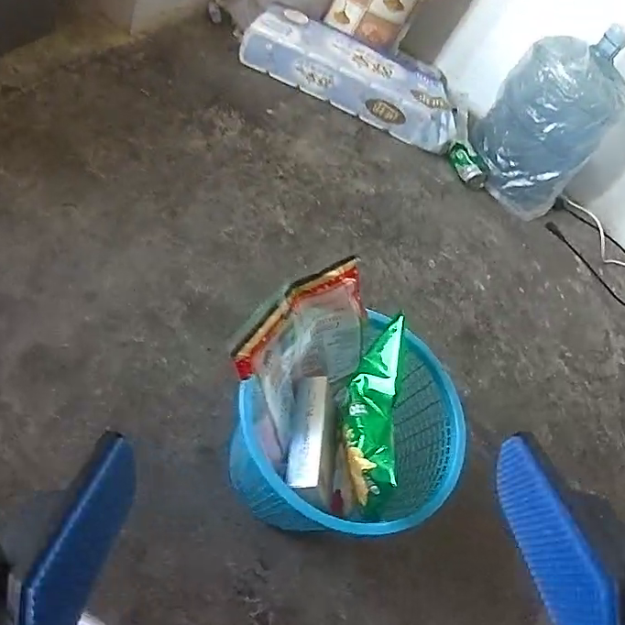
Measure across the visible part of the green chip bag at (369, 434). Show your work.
Real size ≈ 18.1 cm
Edges: (365, 516), (374, 342)
Size in pixels = √((374 - 365)² + (516 - 342)²) = 174 px
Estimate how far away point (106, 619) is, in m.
0.548
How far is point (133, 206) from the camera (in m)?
0.869
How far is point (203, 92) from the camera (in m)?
1.083
